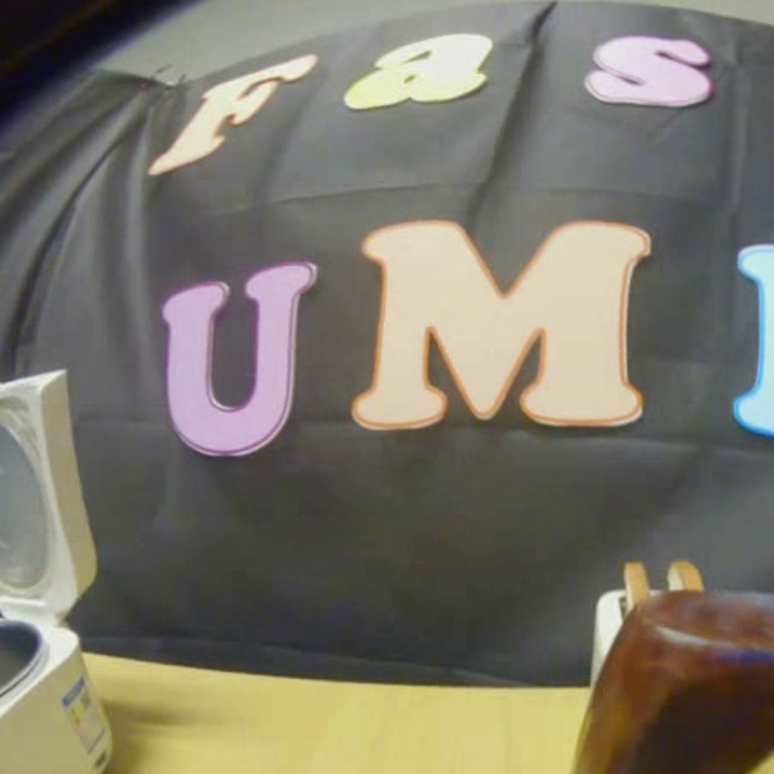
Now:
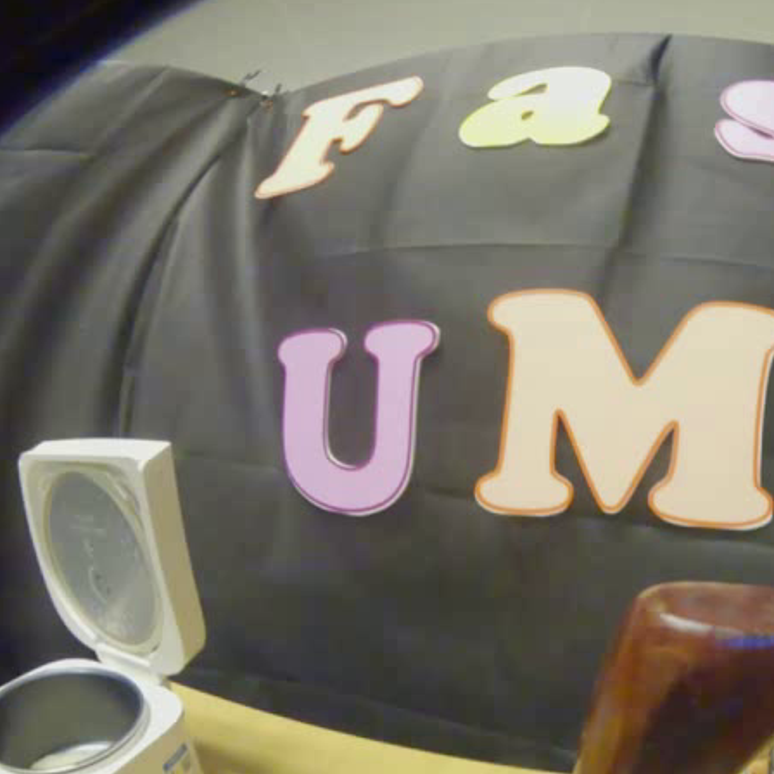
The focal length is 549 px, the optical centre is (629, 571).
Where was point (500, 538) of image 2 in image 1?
[379, 456]
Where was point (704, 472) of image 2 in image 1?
[571, 373]
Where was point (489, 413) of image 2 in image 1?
[364, 337]
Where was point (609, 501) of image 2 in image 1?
[481, 408]
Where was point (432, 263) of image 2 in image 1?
[312, 212]
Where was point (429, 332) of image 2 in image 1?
[307, 271]
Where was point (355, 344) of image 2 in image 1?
[236, 292]
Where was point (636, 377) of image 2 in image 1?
[503, 292]
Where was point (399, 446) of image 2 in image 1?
[279, 381]
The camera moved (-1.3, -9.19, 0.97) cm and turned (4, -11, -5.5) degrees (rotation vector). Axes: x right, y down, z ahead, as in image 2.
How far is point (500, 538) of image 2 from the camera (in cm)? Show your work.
In image 1: (379, 456)
Lens distortion: too large to triangulate
Depth by eye ≈ 65.6 cm
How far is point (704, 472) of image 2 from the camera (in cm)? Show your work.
In image 1: (571, 373)
Lens distortion: too large to triangulate
Depth by eye ≈ 61.7 cm
